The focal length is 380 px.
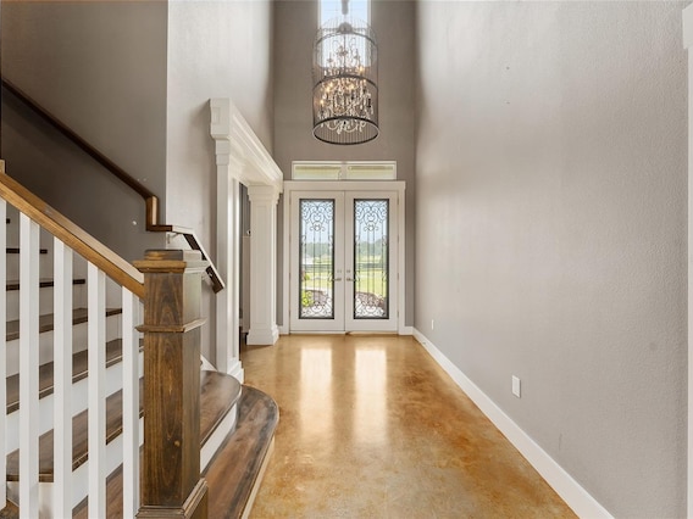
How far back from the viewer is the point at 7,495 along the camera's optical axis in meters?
1.25

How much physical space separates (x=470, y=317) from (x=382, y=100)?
13.9 feet

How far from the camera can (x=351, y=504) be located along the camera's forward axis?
76.8 inches

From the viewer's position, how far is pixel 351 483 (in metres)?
2.13

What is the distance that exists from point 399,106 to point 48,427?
6.08 meters

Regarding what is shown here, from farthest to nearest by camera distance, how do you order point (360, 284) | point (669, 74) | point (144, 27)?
point (360, 284)
point (144, 27)
point (669, 74)

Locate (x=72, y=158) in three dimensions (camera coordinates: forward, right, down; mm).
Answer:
(2486, -1806, -663)

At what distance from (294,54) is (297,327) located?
177 inches

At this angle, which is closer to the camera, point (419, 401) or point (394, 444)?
point (394, 444)

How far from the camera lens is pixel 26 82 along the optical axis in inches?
97.5

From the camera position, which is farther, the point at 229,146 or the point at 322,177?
the point at 322,177

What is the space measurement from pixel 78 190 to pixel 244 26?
2969 millimetres

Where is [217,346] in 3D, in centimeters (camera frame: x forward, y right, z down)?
(333, -113, 77)

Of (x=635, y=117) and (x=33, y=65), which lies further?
(x=33, y=65)

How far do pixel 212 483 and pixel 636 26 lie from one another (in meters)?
2.72

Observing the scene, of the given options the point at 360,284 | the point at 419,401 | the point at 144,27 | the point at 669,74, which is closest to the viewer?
the point at 669,74

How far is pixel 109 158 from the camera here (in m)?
2.45

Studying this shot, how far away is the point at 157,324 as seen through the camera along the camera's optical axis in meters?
1.08

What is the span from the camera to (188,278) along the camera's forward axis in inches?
44.0

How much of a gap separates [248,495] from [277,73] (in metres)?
6.15

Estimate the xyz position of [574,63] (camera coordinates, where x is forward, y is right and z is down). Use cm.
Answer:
(195, 116, -100)

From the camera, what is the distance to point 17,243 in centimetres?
238

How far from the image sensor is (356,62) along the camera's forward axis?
13.6 ft
